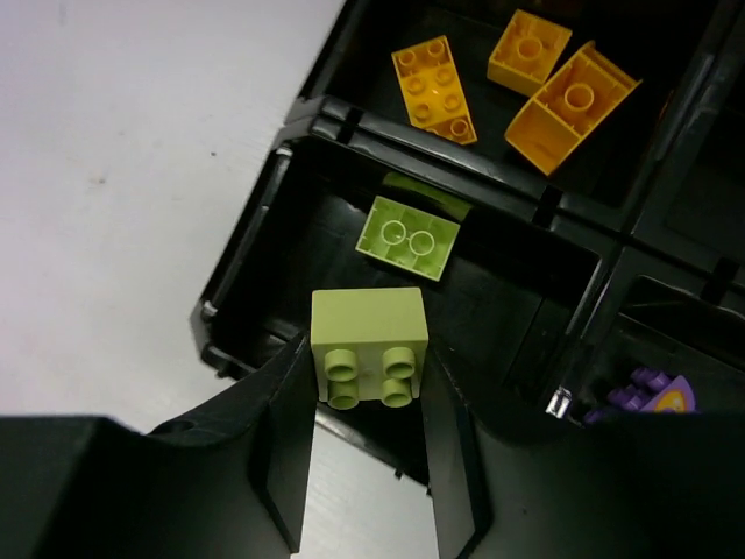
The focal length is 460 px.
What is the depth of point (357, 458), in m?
0.260
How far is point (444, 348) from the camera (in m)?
0.123
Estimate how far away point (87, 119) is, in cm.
31.6
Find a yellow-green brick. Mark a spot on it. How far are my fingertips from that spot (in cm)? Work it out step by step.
Where the fingertips would meet: at (368, 342), depth ≈ 14.9 cm
Yellow-green brick: at (369, 346), depth ≈ 13.0 cm
Forward = object depth - fingertip depth = 13.0 - 14.9 = -1.9 cm
Right of the fingertips ≈ 0.0 cm
Down from the fingertips ≈ -0.1 cm
Total distance = √(forward² + right² + down²) = √((-1.9)² + 0.0² + (-0.1)²) = 1.9 cm
